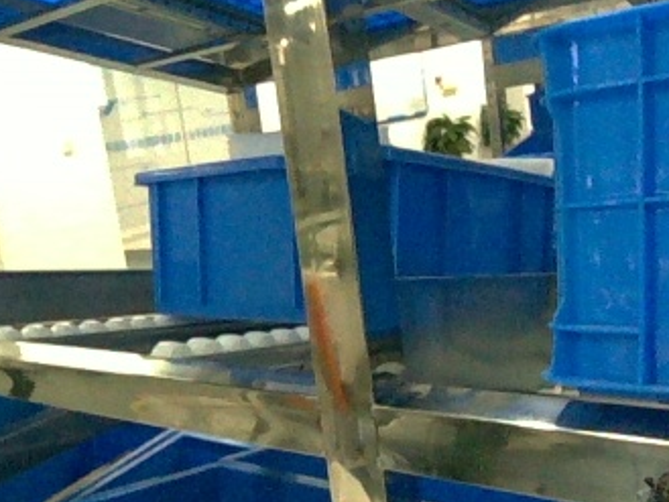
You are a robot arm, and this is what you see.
> Tell me how far into the scene the point at column 641, row 368 sits, measured from the camera.
~366 millimeters
> I need to know: is the point at column 369, row 287 nearer the camera than the point at column 232, row 246 is?
yes
> What's the camera's distance to the point at column 635, row 442?
~359 millimeters
> Judging from the image, how far is the point at column 657, row 293 from the point at column 369, row 287?
~133 millimeters
